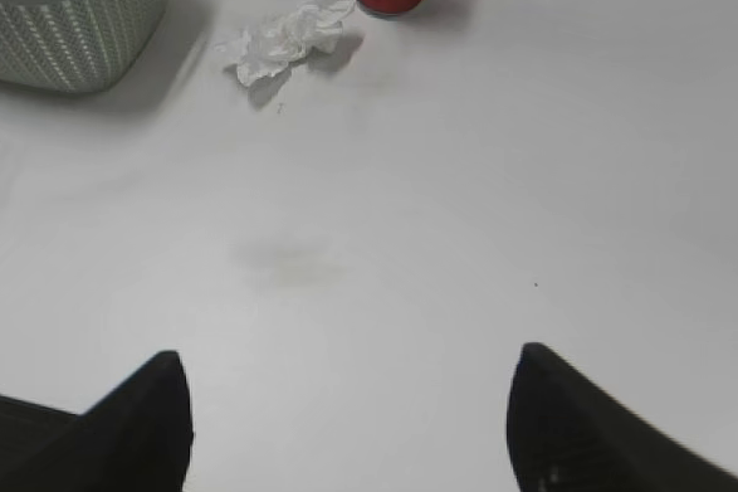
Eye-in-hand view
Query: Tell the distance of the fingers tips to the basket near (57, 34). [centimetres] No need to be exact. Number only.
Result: 32
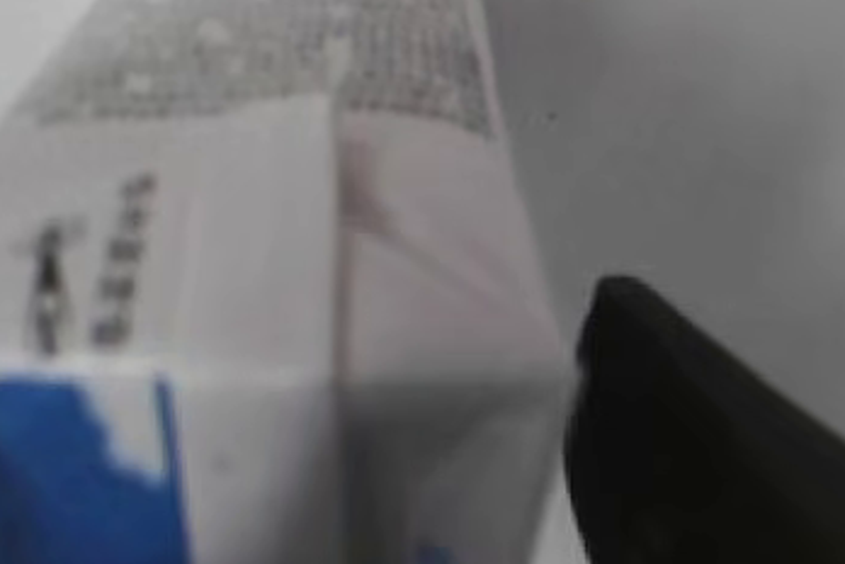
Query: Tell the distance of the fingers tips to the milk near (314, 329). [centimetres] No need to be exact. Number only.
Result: 7
